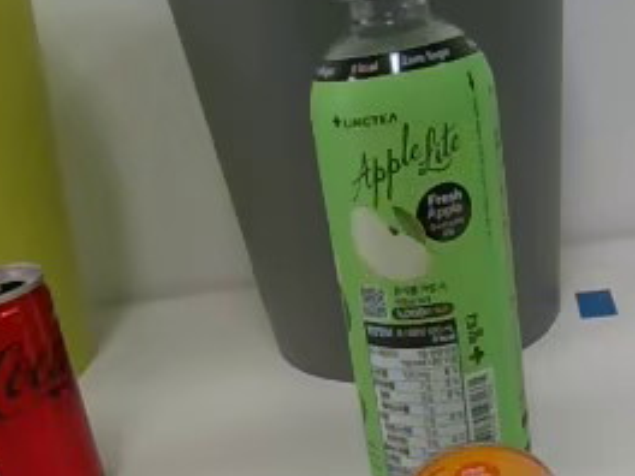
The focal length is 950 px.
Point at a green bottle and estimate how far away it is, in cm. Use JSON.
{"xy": [405, 128], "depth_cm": 29.8}
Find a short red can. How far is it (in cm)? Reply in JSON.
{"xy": [1, 354], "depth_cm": 36.0}
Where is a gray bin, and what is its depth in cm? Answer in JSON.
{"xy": [253, 1], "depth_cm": 39.3}
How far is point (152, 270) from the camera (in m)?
0.650
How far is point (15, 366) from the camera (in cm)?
36.4
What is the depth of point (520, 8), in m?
0.406
